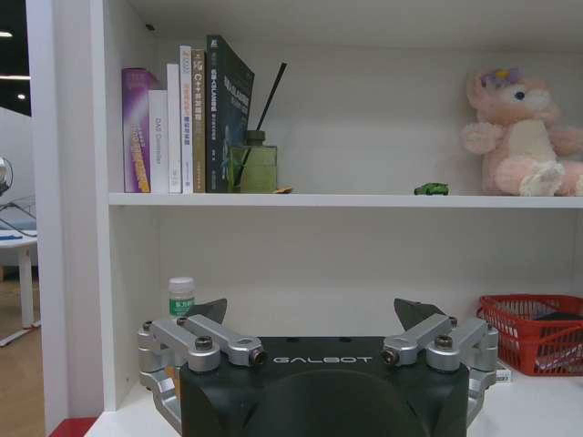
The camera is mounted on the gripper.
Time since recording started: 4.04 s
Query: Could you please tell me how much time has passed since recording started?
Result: 4.04 s have passed since recording started.
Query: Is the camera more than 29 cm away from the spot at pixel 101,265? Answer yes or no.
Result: Yes.
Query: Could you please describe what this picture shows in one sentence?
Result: A robot's black and silver gripper faces a white shelving unit holding books, a glass bottle with dark sticks, a plush toy, a small toy car, a white-capped bottle and a plastic basket.
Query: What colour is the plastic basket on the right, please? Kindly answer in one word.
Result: Red
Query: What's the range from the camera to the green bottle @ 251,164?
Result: It's 66.2 cm away.
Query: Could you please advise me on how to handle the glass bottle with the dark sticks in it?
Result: Grip it gently around its body and keep it upright so that nothing spills.
